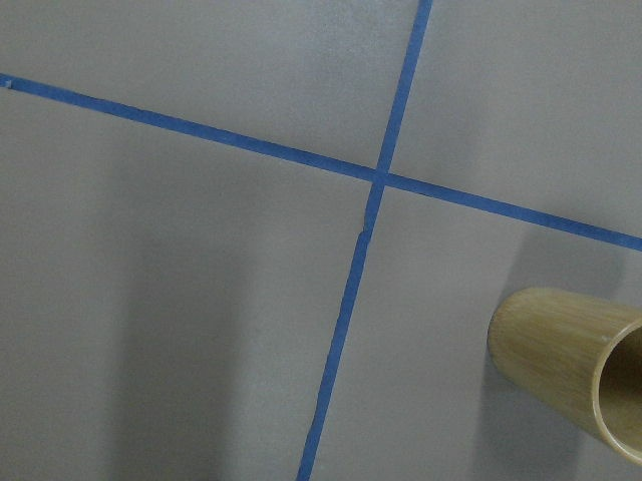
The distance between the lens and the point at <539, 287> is 36.3cm.
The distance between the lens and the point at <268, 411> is 35.8cm.
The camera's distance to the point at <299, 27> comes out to 35.0cm.
